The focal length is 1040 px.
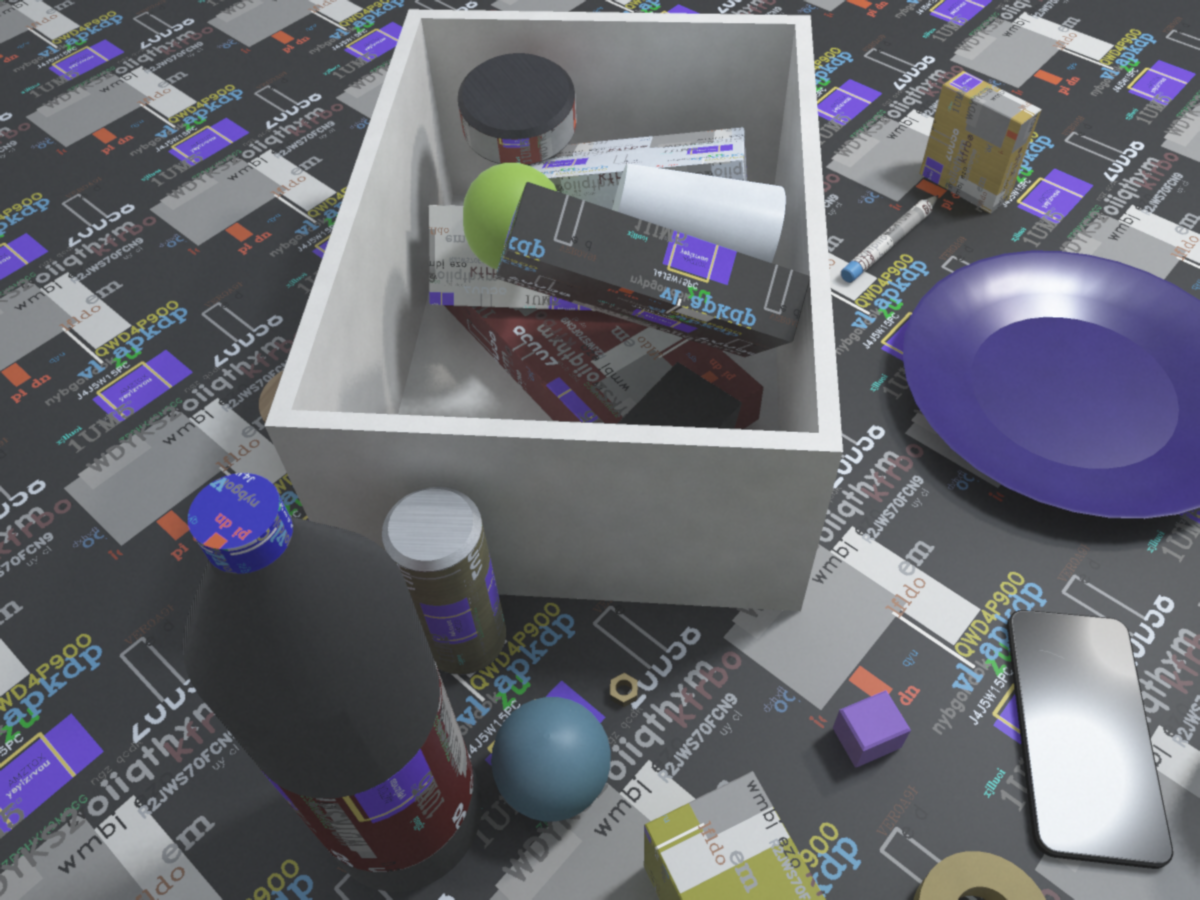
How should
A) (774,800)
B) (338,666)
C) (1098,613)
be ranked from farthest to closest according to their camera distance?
(1098,613) → (774,800) → (338,666)

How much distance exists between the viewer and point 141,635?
66.3 centimetres

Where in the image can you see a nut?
[621, 698]

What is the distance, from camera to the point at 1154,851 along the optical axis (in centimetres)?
55.7

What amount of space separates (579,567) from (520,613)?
0.057 metres

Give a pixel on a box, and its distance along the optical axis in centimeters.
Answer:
(978,141), 84.4 centimeters

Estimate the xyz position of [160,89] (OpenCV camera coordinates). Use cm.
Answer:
(-43.4, -35.6, 102.4)

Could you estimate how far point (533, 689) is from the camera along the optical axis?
24.92 inches

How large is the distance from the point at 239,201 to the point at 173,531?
0.346 m

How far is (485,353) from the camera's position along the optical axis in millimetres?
796

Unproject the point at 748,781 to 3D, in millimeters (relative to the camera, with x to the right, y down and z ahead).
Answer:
(74, 166, 519)

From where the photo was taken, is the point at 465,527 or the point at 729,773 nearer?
the point at 465,527

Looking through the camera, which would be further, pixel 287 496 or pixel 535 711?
pixel 287 496

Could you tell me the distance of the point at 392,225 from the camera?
0.725 metres

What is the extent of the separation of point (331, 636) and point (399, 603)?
36mm

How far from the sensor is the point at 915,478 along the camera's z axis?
717 mm

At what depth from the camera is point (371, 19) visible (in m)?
1.088

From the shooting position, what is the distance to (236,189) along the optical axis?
0.928 m

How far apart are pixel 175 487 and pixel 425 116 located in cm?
33.6
